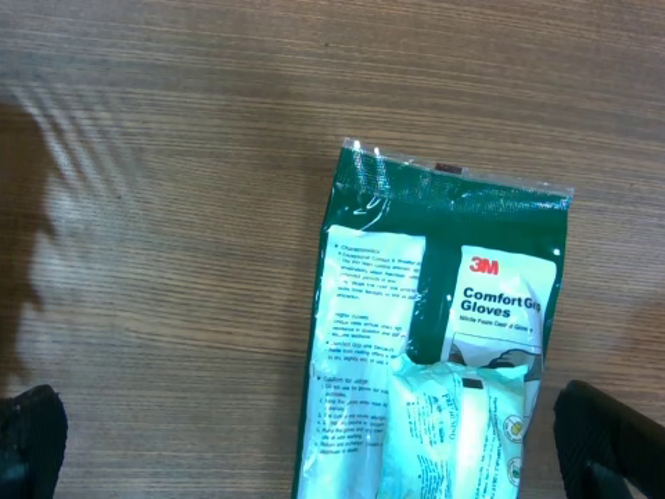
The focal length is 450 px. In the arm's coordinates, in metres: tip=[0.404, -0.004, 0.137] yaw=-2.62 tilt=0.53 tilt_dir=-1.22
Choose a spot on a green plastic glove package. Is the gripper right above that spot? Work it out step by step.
Green plastic glove package: pixel (445, 236)
Going straight down, the gripper lands at: (291, 331)
Gap right in the picture ~ 0.078 m
Gap up in the picture ~ 0.052 m
Picture right, in the arm's axes = (cos(yaw), sin(yaw)) = (cos(-2.62), sin(-2.62)) = (-0.867, -0.498)
Picture up, in the arm's axes = (-sin(yaw), cos(yaw)) = (0.498, -0.867)
Move = gap right * picture right + gap up * picture up = 0.078 * (-0.867, -0.498) + 0.052 * (0.498, -0.867) = (-0.042, -0.084) m
Target = tip + move = (0.404, -0.004) + (-0.042, -0.084) = (0.362, -0.088) m
Length of the move = sqrt((-0.042)**2 + (-0.084)**2) = 0.094 m
Lined up (within 0.02 m)? 0.094 >= 0.02, so no
